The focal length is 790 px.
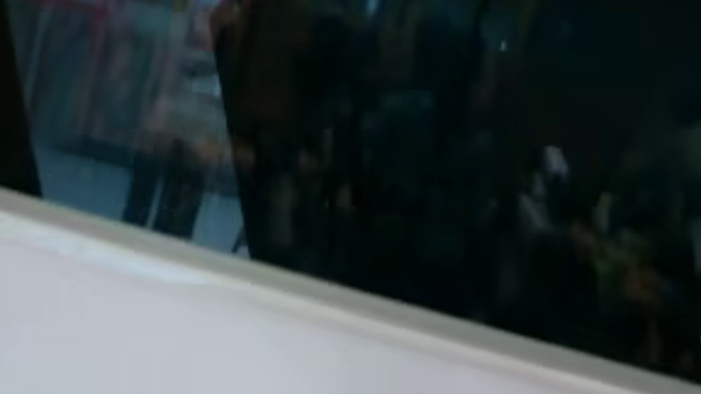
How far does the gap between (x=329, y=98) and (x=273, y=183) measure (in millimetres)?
96

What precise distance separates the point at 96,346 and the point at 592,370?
47.0 cm

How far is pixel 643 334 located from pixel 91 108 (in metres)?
0.570

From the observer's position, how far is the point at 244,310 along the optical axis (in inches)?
28.93

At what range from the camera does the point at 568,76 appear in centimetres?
73.7

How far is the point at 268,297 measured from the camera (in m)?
0.735

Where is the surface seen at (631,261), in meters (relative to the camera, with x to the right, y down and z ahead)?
(0.260, 0.060, 0.778)

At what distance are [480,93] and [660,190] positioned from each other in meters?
0.190

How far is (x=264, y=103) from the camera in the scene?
0.731 m

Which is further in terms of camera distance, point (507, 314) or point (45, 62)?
point (507, 314)

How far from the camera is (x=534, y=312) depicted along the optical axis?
0.786 metres

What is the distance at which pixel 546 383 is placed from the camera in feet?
2.487

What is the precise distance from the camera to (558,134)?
2.456 feet

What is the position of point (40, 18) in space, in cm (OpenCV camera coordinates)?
(-29.0, -16.7, 70.5)

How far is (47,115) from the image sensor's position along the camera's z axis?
2.375ft

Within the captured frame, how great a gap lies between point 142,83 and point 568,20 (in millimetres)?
390

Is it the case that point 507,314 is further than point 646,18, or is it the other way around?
point 507,314

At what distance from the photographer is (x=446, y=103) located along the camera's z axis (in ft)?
2.421

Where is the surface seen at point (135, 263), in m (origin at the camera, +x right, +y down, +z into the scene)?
(-0.203, 0.062, 0.723)

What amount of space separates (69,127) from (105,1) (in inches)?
4.90
